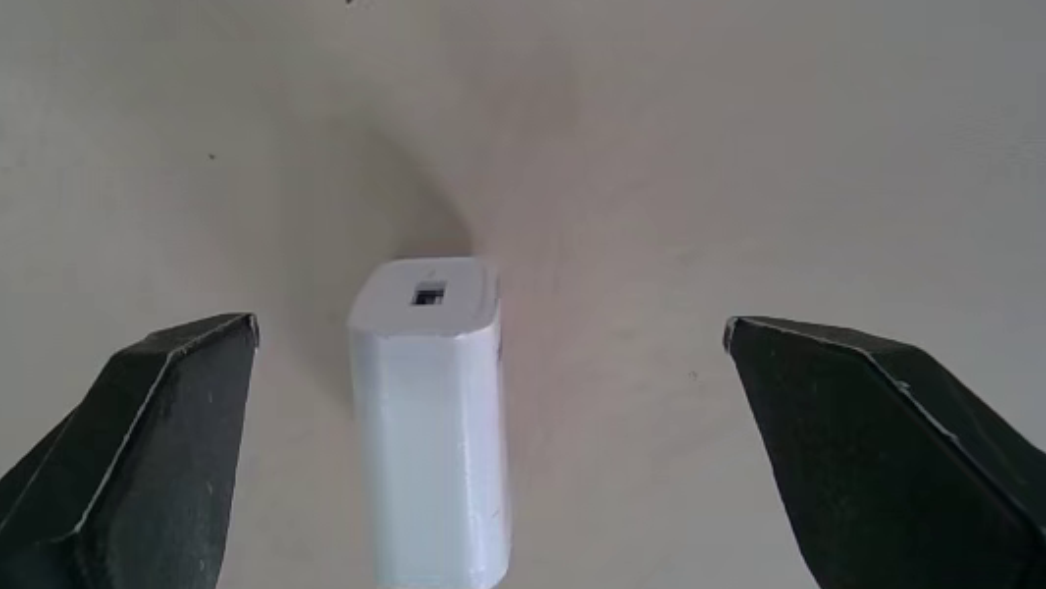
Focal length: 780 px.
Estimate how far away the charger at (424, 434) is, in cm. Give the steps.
True span ~ 2.2 cm
Edges: (364, 438), (504, 431)
Span in the image = sqrt((504 - 364)**2 + (438 - 431)**2) = 140 px
Depth = focal length * true span / span in the image = 780 * 2.2 / 140 = 12.3 cm
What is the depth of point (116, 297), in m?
0.155
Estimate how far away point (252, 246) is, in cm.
14.9
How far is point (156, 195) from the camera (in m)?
0.148
